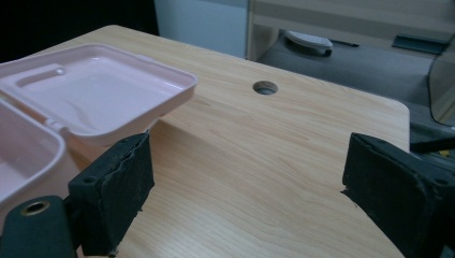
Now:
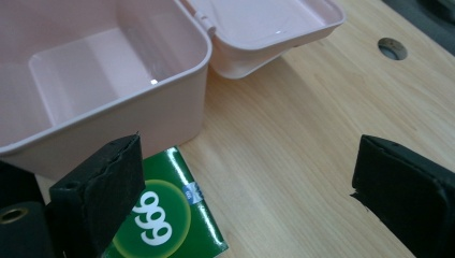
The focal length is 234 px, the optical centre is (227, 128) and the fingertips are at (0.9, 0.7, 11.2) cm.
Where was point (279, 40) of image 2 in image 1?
[138, 115]
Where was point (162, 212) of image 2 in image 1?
out of view
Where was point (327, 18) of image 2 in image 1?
[185, 84]
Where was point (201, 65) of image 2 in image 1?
[57, 158]
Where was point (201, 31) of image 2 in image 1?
[52, 134]
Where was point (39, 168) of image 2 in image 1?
out of view
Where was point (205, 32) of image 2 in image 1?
[56, 133]
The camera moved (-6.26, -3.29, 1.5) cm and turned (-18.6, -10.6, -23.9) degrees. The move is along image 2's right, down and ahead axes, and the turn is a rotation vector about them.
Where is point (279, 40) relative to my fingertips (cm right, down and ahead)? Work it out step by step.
Match in image 1: (138, 115)
Lens distortion: small
With the camera's turn undone = (138, 115) rotated by (18.6, 10.6, 23.9) degrees = (207, 10)
Shift in x = 207 − 279 = -72 px
Pixels from centre = 207 − 227 = -20 px
Depth = (focal length × move right − pixels from centre × move ahead) ÷ shift = (234 × (-6.26) − (-20) × 1.5) ÷ (-72) = (-1464.84 − (-30)) ÷ (-72) = -1434.84 ÷ (-72) = 19.9 cm
Right of the camera = (x − centre x) × depth ÷ focal length = (279 − 227) × 19.9 ÷ 234 = 4.4 cm
Down from the camera = (y − centre y) × depth ÷ focal length = (40 − 128) × 19.9 ÷ 234 = -7.5 cm
Offset = (right, down, depth) − fingertips = (4.4, -7.5, 19.9) − (0.9, 0.7, 11.2) = (3.5, -8.2, 8.7) cm
Is that point where the fingertips would close? no
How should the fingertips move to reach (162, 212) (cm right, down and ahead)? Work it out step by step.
Match in image 1: out of view, so can't triangulate
Depth ≈ 16.4 cm
Right of the camera = (x − centre x) × depth ÷ focal length = (162 − 227) × 16.4 ÷ 234 = -4.6 cm
Down from the camera = (y − centre y) × depth ÷ focal length = (212 − 128) × 16.4 ÷ 234 = 5.9 cm
Offset = (right, down, depth) − fingertips = (-4.6, 5.9, 16.4) − (0.9, 0.7, 11.2) = (-5.5, 5.2, 5.2) cm
Is that point where the fingertips would close? no
